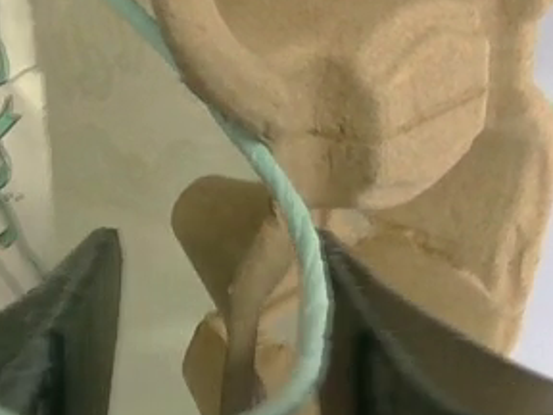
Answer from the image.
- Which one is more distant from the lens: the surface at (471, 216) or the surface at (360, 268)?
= surface at (471, 216)
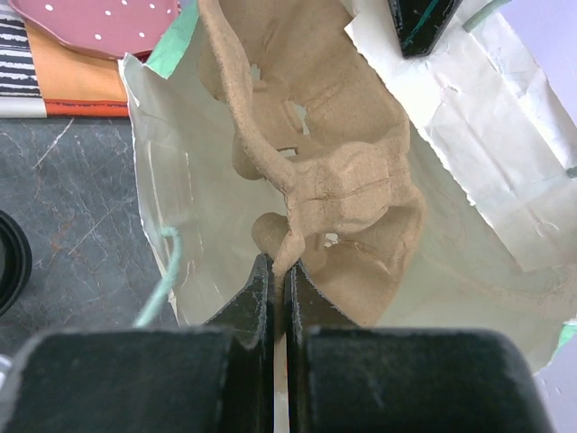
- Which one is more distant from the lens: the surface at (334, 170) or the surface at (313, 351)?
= surface at (334, 170)
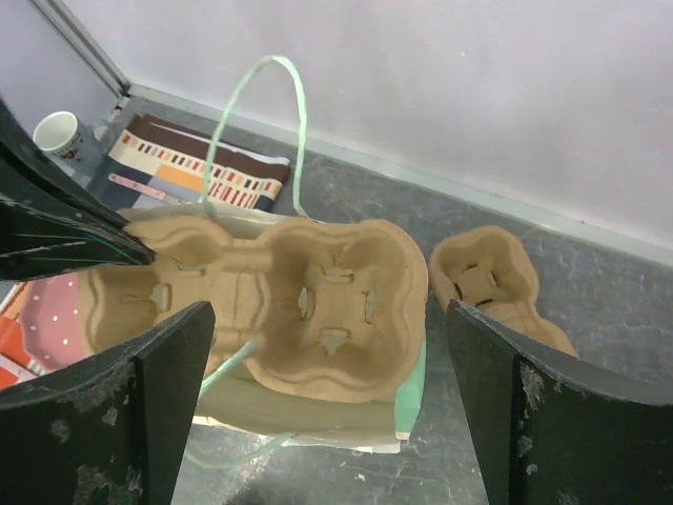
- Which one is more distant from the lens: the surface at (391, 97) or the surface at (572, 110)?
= surface at (391, 97)
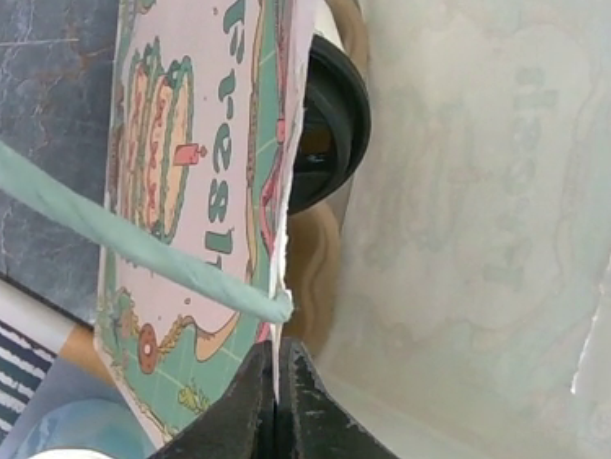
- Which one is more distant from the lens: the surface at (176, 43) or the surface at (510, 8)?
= surface at (510, 8)
